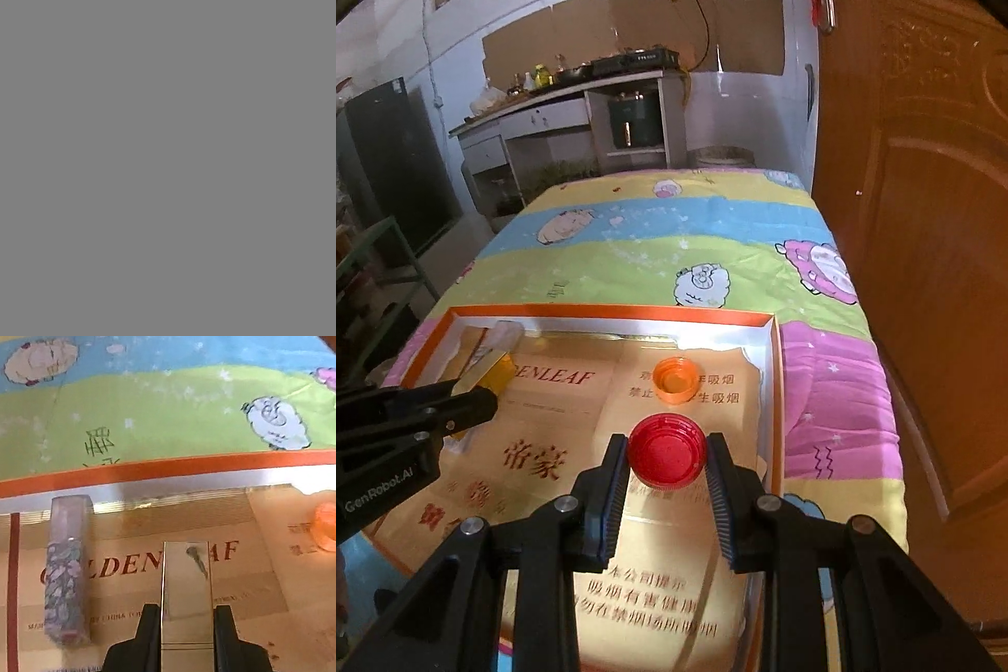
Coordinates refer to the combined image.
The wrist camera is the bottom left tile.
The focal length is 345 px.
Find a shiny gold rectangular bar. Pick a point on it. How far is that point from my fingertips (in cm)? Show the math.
Where the fingertips would meet: at (189, 615), depth ≈ 13.1 cm
Shiny gold rectangular bar: at (188, 590), depth ≈ 11.6 cm
Forward = object depth − fingertip depth = 11.6 − 13.1 = -1.5 cm
Right of the fingertips ≈ -0.1 cm
Down from the fingertips ≈ -1.2 cm
Straight-line distance = √(forward² + right² + down²) = √((-1.5)² + (-0.1)² + (-1.2)²) = 1.9 cm
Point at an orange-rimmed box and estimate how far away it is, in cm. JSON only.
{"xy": [174, 471], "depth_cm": 19.8}
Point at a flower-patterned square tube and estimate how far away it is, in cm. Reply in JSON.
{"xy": [68, 574], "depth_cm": 16.1}
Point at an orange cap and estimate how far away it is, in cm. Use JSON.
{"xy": [333, 527], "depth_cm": 20.3}
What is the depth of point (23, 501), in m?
0.189
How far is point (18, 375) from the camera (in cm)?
29.4
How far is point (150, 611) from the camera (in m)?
0.111
